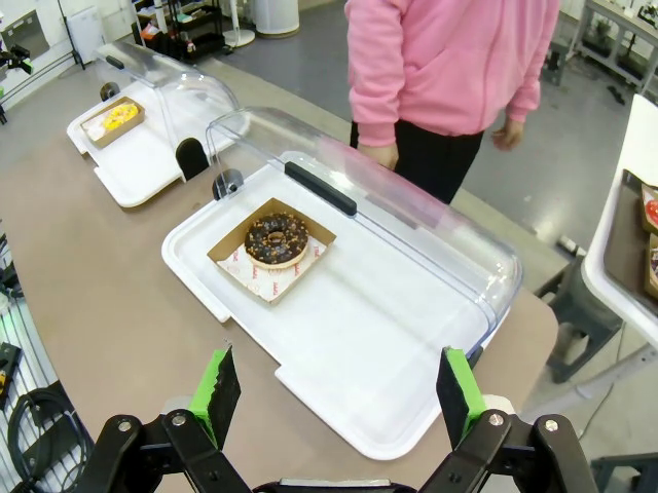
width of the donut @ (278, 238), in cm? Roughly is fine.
It's about 9 cm across.
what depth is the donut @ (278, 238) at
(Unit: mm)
Maybe 536 mm.
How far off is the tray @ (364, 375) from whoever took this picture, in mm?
It's roughly 445 mm from the lens.
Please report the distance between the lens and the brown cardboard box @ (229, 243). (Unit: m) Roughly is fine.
0.54 m.
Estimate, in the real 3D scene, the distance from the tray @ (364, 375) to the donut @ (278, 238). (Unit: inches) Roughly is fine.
My estimate is 9 in.
